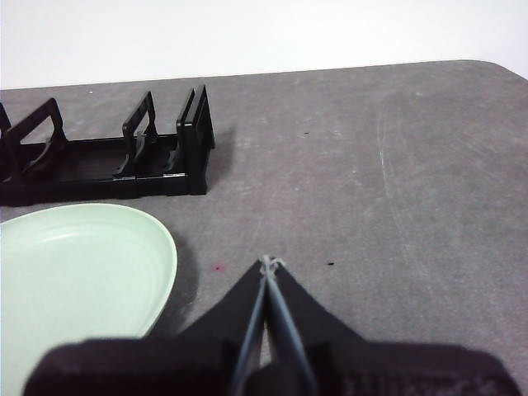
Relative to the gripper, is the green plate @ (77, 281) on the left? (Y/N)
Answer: Y
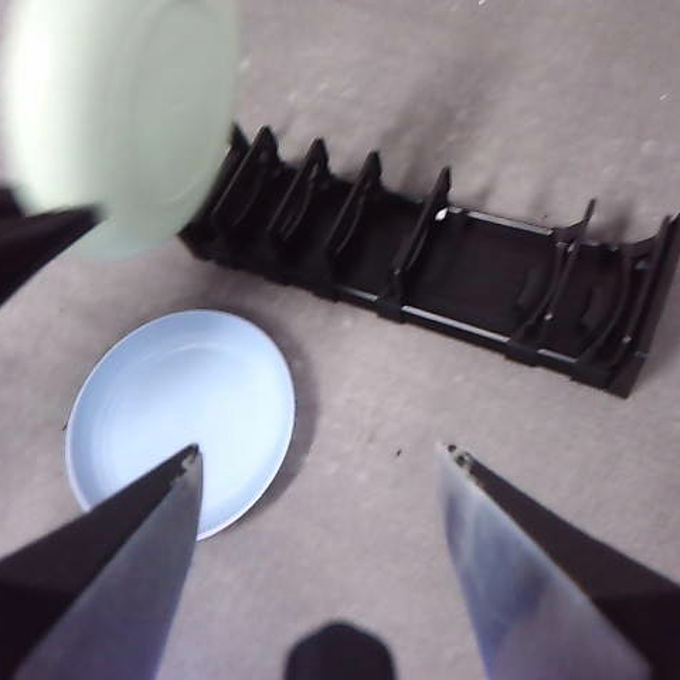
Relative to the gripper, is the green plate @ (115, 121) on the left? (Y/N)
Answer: Y
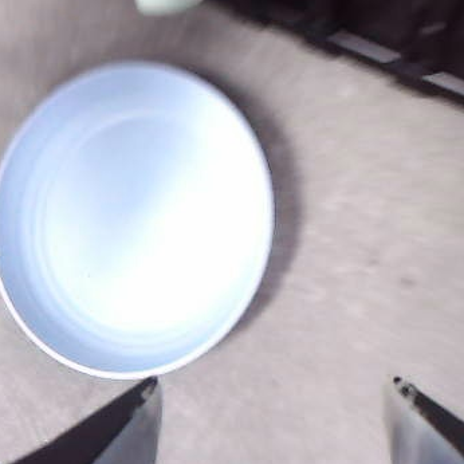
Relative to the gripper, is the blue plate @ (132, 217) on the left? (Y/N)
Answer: Y
